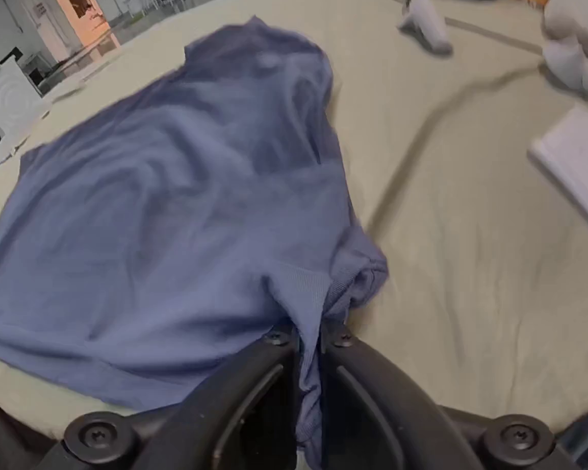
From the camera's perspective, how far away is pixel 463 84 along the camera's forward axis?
23.8cm

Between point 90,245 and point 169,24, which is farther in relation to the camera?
point 169,24

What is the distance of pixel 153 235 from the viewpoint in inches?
8.27

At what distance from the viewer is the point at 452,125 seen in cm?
21.7

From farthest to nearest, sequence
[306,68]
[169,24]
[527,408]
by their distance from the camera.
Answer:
[169,24] → [306,68] → [527,408]

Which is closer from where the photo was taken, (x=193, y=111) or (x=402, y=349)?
(x=402, y=349)

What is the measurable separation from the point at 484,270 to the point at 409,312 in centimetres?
5.6

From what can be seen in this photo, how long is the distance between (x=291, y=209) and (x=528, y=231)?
16.5cm

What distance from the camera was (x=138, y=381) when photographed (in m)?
0.149

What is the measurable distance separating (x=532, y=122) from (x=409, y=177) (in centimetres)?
14.6

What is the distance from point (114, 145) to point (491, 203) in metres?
0.438

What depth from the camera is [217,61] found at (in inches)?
13.40

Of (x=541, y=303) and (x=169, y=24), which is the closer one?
(x=541, y=303)

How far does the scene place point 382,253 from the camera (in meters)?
0.176

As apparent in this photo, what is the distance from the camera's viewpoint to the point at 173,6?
12.227ft

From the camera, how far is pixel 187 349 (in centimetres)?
14.9

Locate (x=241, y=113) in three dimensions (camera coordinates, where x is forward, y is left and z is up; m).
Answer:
(0.288, 0.058, 0.128)

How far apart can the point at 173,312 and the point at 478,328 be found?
17.7 cm

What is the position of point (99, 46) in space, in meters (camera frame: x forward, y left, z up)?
(4.088, 4.021, 3.567)

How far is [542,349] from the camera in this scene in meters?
0.122

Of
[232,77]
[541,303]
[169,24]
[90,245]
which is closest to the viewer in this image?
[541,303]

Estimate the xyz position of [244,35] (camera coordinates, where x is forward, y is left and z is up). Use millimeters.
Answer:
(334, 74, 273)

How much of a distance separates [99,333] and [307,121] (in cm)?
25.4
